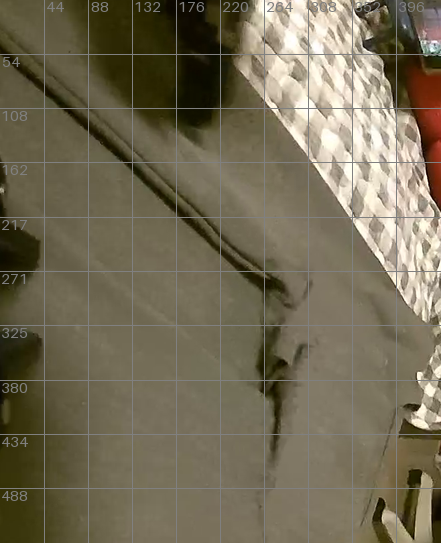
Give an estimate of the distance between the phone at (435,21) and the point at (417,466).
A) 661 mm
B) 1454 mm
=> B)
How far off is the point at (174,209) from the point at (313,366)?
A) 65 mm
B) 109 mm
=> B)
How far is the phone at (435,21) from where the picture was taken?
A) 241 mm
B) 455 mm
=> B)
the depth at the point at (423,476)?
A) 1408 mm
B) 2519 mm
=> A)
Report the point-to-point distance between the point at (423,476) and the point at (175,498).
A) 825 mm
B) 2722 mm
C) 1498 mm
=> C)
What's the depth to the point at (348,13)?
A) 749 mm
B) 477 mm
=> B)
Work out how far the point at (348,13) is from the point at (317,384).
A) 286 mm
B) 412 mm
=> B)
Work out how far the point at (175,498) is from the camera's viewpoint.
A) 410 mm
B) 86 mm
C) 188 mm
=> C)
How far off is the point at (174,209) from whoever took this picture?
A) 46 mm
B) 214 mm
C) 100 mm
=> B)
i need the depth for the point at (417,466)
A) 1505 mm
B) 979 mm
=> A)
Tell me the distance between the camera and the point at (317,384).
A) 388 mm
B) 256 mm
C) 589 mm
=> B)
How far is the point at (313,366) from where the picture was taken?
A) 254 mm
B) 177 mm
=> A)
